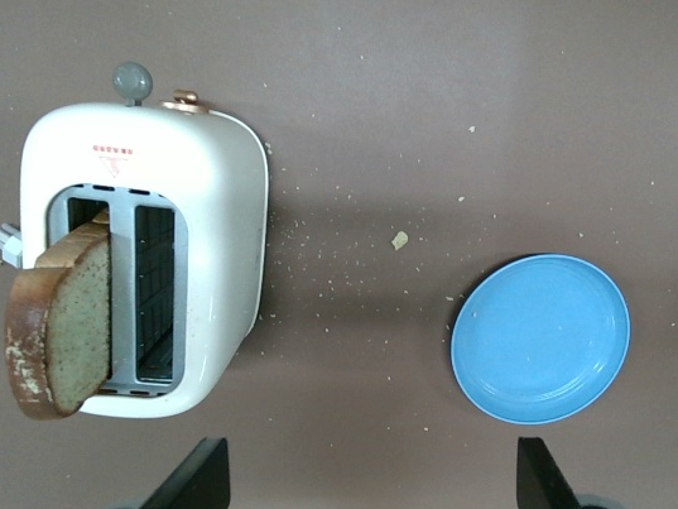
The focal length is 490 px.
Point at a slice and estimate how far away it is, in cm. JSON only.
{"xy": [57, 311], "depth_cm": 26.9}
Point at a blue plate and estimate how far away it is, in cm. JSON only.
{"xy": [541, 336], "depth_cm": 54.2}
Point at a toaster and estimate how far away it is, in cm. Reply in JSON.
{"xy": [176, 169], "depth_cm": 31.2}
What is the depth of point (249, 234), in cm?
40.8
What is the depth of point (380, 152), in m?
0.479
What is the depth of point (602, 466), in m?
0.603
